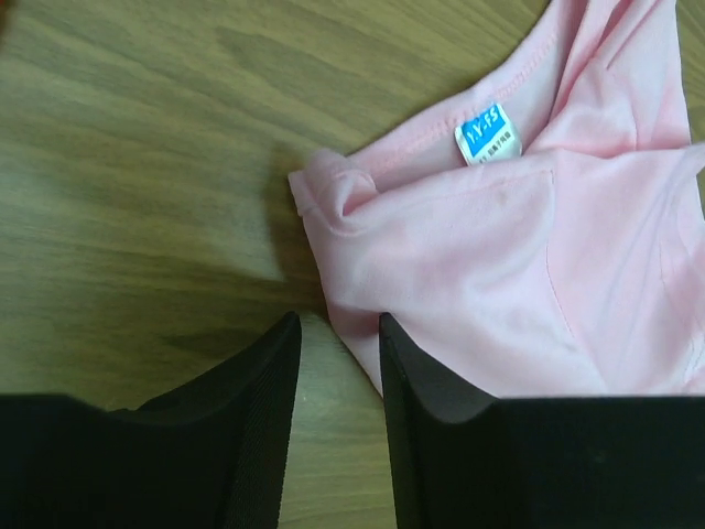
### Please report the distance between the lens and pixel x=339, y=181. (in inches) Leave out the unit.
5.4

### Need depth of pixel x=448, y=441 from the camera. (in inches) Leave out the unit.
1.8

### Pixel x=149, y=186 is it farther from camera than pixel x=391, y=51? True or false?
False

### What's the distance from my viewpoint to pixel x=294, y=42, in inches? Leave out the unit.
5.4

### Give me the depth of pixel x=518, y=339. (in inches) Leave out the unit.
7.2

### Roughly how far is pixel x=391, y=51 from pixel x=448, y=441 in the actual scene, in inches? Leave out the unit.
5.6

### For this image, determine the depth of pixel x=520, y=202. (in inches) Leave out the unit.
6.9

